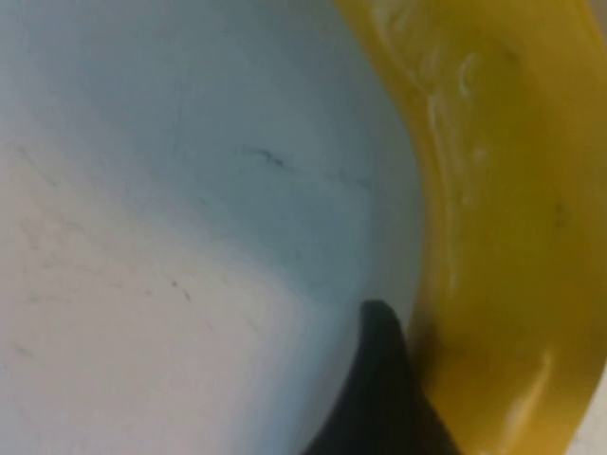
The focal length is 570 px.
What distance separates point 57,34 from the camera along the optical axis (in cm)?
12.2

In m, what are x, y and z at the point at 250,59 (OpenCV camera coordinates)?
(-0.009, -0.037, 0.120)

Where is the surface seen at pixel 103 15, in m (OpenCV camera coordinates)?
(-0.040, -0.046, 0.120)

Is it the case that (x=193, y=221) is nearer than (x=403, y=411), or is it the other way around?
(x=403, y=411)

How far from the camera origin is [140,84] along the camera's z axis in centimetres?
12.4

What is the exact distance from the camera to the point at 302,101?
12.1 centimetres

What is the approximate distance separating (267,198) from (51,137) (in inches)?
1.99

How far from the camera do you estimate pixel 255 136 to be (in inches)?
4.92

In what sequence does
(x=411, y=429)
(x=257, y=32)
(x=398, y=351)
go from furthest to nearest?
(x=257, y=32)
(x=398, y=351)
(x=411, y=429)

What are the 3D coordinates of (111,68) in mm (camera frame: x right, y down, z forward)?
(-39, -36, 123)

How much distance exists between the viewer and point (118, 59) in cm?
12.3

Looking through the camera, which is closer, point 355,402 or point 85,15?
point 355,402

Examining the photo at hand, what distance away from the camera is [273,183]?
128mm

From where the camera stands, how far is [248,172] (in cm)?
12.8

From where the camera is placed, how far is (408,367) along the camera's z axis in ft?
0.293

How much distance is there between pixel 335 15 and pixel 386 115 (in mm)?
23

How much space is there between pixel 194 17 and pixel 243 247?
0.168 feet

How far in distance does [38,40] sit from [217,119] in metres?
0.041

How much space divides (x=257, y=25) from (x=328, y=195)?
3.9 centimetres

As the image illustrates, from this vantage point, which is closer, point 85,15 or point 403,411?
point 403,411

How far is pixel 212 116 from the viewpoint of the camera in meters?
0.124

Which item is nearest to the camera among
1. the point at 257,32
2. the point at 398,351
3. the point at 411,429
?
the point at 411,429
